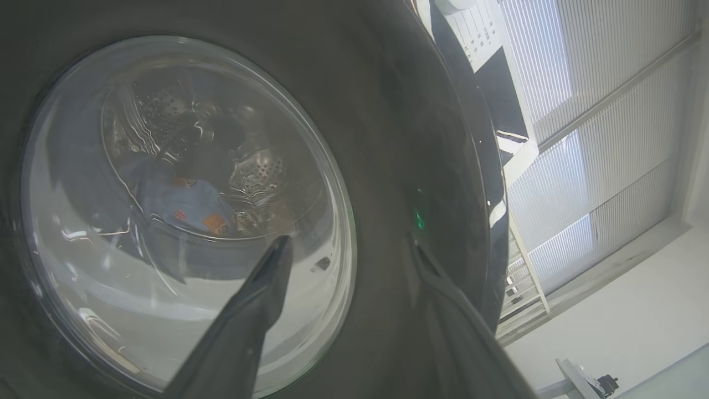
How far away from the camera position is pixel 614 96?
1.21 metres

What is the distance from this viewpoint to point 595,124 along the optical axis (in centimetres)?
126.3
